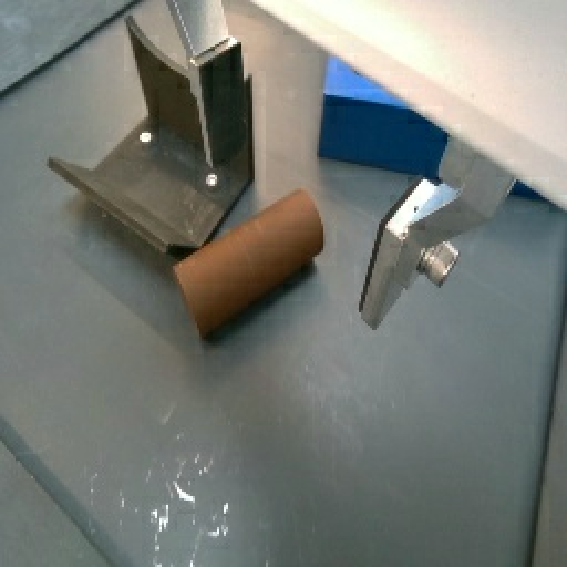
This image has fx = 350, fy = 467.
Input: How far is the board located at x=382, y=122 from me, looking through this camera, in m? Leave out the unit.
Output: 0.285
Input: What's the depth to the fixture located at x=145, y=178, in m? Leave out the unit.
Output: 0.294
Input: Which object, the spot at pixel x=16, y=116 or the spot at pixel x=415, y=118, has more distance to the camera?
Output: spot at pixel x=16, y=116
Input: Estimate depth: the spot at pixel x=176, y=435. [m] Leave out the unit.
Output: 0.211
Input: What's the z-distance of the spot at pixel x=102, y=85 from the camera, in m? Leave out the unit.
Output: 0.360
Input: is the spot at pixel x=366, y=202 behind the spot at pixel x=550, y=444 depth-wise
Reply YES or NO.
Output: YES
